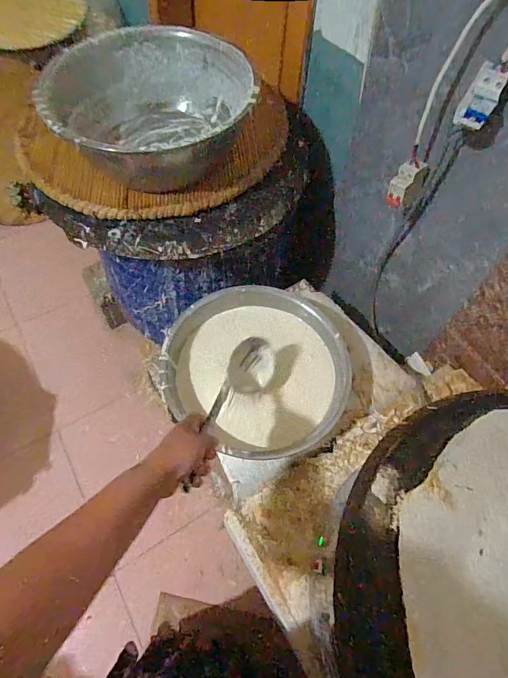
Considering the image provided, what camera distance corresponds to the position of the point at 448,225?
2.643 ft

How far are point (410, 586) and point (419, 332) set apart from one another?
0.704 meters

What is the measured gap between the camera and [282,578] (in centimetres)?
69.7

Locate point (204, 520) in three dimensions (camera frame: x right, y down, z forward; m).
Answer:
(-0.156, 0.571, 1.243)

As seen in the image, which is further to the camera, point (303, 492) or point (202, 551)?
point (202, 551)

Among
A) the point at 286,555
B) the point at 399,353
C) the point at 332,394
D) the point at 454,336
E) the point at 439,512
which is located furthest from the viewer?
the point at 399,353

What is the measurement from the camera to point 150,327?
120.3 centimetres

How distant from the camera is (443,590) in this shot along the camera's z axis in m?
0.444

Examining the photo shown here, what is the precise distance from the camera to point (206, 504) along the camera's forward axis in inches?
49.41

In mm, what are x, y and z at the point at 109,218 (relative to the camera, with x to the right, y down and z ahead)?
(-298, -249, 812)

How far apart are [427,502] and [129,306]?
0.950 metres

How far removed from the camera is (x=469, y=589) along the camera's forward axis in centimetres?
44.8

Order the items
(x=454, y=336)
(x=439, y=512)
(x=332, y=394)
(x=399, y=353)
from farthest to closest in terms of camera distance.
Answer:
1. (x=399, y=353)
2. (x=454, y=336)
3. (x=332, y=394)
4. (x=439, y=512)

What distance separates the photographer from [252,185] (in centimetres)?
87.0

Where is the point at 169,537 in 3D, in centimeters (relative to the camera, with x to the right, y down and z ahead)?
(-26.0, 60.6, 120.4)

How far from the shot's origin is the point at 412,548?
0.460 meters

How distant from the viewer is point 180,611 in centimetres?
115.6

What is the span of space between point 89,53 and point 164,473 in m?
0.883

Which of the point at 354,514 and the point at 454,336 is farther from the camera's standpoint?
the point at 454,336

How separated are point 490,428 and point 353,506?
0.219 metres

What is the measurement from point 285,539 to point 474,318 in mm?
601

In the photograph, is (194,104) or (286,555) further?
(194,104)

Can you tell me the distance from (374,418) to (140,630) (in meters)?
0.900
